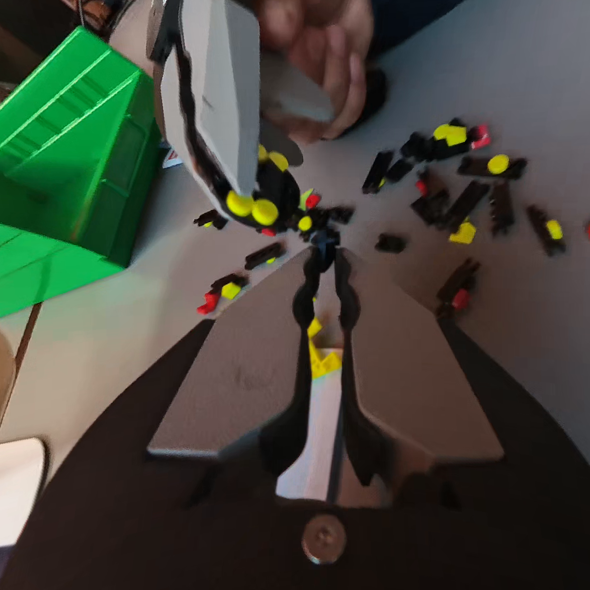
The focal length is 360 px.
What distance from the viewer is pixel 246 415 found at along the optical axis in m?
0.07

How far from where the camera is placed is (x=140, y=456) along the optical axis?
0.222ft

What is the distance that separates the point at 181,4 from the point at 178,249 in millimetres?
170

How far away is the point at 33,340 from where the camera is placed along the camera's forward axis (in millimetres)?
383

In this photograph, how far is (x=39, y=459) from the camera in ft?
0.93

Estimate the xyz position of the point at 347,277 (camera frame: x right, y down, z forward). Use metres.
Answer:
(0.017, -0.006, 0.111)

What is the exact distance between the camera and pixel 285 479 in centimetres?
16.2

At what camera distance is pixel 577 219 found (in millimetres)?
131

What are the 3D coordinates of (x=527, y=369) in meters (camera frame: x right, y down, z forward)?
(0.084, 0.027, 0.123)

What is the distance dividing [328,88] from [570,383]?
0.546ft

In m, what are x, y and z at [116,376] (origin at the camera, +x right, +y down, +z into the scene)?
(-0.125, 0.058, 0.274)

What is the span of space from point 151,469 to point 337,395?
10.8 cm

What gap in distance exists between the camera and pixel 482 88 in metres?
0.18

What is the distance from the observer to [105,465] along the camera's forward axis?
6.7cm

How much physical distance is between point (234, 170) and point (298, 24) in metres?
0.08

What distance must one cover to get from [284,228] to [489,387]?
128mm

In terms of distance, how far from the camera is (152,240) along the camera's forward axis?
1.063ft
